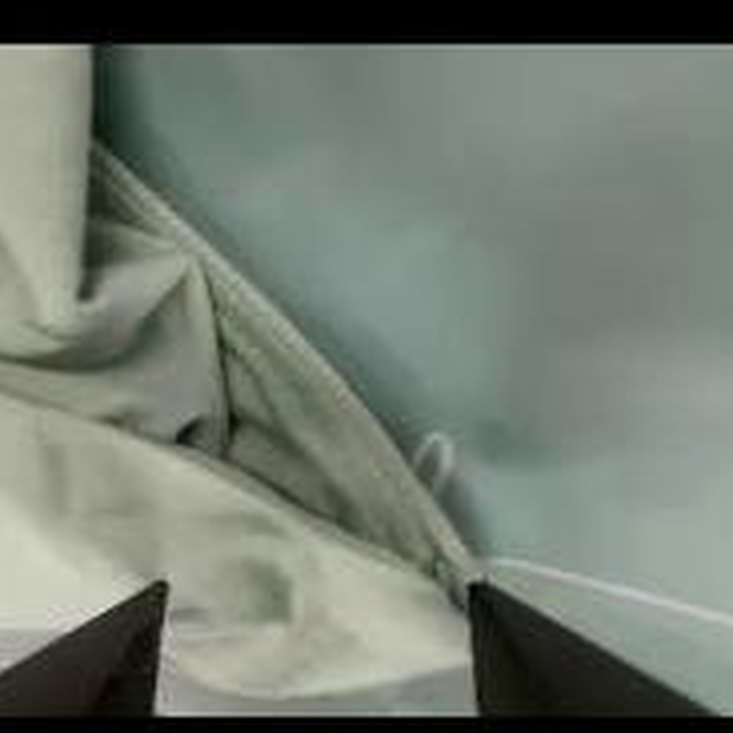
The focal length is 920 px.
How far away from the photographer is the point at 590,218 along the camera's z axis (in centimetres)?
14.2

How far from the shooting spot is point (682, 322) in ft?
0.469

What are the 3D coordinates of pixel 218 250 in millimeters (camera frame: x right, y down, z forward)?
(-28, -22, 175)

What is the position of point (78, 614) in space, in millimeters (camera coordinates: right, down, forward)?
(-69, 59, 213)

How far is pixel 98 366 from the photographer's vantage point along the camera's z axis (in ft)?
0.601

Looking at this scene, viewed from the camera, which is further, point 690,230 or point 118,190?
point 118,190

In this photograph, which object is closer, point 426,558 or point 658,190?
point 658,190

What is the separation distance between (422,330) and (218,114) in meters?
0.052

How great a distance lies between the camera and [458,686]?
0.667 feet

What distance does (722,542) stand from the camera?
0.157 metres

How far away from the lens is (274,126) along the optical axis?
0.517 feet

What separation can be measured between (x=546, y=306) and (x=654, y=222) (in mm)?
21

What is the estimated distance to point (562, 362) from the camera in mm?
155

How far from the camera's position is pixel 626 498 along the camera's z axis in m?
0.161

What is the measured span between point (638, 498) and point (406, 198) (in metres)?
0.065

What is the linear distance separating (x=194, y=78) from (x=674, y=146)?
0.260ft

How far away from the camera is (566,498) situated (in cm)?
16.7

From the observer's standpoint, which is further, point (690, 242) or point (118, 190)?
point (118, 190)

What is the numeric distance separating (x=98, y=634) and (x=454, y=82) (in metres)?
0.109

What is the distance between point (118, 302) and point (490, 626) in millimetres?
96

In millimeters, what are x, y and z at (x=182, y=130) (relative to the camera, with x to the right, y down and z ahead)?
(-33, -42, 166)
